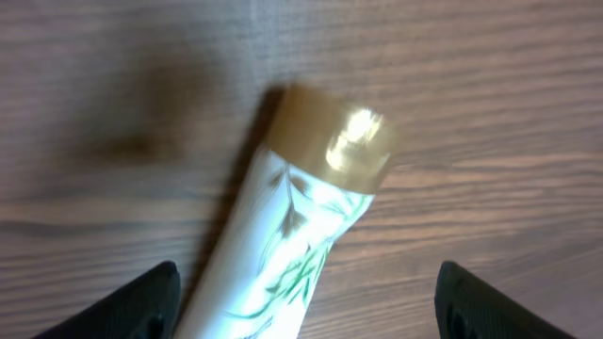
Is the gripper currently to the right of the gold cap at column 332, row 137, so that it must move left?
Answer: no
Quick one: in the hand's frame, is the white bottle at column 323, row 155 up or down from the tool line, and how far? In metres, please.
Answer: up 0.031 metres
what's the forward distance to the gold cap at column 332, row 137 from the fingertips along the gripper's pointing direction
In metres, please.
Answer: ~0.027 metres
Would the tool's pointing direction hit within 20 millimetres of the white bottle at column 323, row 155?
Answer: no
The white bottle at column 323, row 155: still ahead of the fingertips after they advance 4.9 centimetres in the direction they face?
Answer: no
